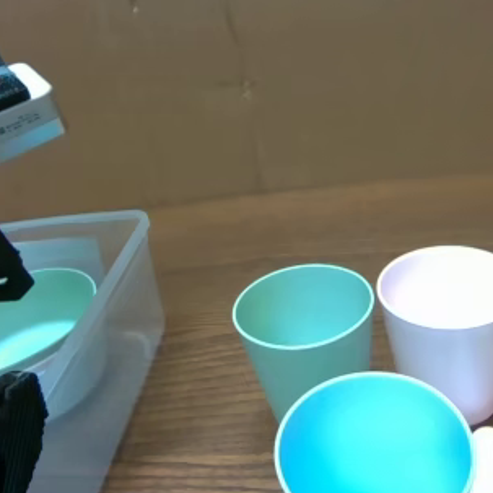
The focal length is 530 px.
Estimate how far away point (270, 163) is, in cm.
62.1
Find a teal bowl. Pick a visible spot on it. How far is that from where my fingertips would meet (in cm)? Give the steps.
Where the fingertips would meet: pixel (285, 403), depth ≈ 9.5 cm
Teal bowl: pixel (373, 448), depth ≈ 24.2 cm
Ahead = object depth − fingertip depth = 24.2 − 9.5 = 14.7 cm
Right of the fingertips ≈ 4.0 cm
Down from the fingertips ≈ 7.5 cm
Distance = √(ahead² + right² + down²) = √(14.7² + 4.0² + 7.5²) = 17.0 cm
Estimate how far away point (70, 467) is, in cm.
26.7
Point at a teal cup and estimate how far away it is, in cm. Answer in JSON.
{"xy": [303, 308], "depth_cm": 33.1}
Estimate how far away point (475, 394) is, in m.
0.283
